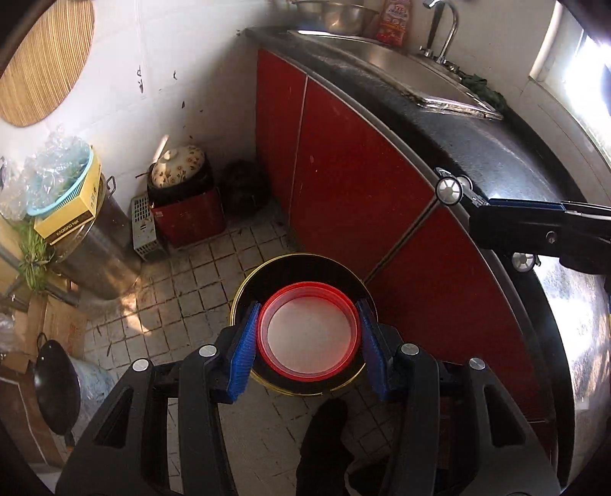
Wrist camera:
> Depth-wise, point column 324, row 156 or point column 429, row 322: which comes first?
point column 429, row 322
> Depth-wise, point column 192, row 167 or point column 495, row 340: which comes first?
point column 495, row 340
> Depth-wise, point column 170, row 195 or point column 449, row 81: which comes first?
point column 449, row 81
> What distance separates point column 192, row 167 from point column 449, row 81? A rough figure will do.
865 mm
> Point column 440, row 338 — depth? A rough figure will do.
340 mm
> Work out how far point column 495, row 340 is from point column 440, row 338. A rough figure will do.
125 mm
